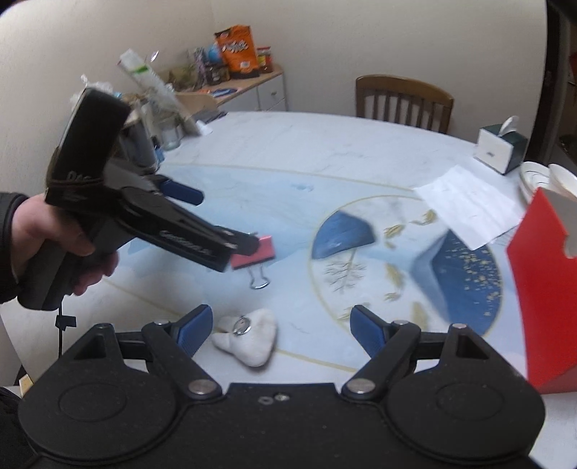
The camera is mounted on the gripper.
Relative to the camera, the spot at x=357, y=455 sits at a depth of 3.7 centimetres.
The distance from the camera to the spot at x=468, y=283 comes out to 25.3 centimetres.
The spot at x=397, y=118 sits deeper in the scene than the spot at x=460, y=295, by 82.8 centimetres.
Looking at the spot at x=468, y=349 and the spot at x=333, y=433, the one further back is the spot at x=468, y=349.
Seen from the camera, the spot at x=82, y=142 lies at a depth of 12.2 centimetres.
